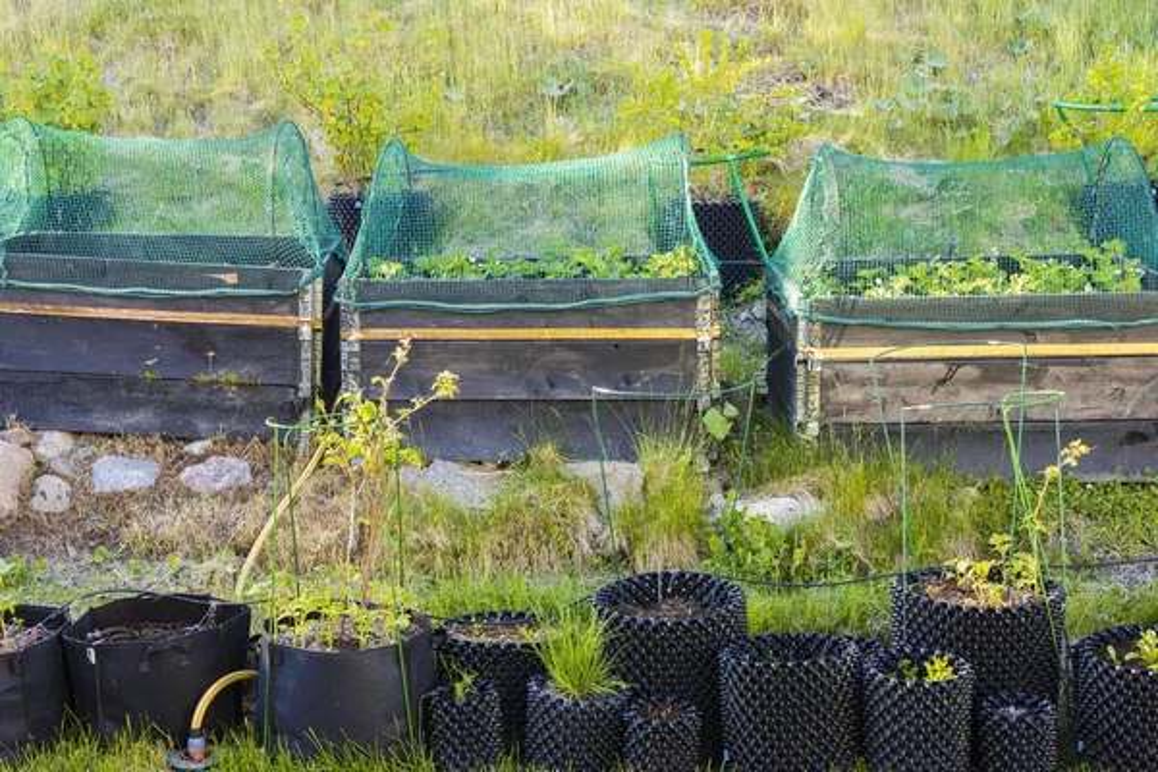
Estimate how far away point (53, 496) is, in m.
6.562
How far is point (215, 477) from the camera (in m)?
6.645
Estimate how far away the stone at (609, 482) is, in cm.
624.0
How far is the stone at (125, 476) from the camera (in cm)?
669.1
